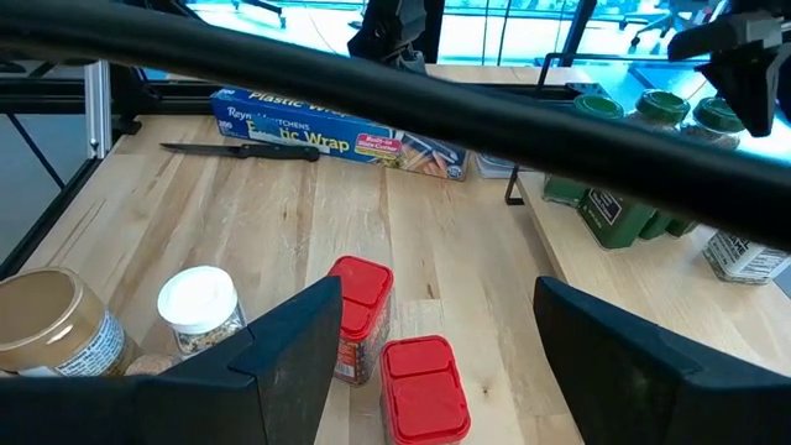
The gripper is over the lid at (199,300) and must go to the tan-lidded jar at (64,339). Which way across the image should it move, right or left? Left
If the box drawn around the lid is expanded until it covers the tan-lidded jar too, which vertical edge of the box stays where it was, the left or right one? Right
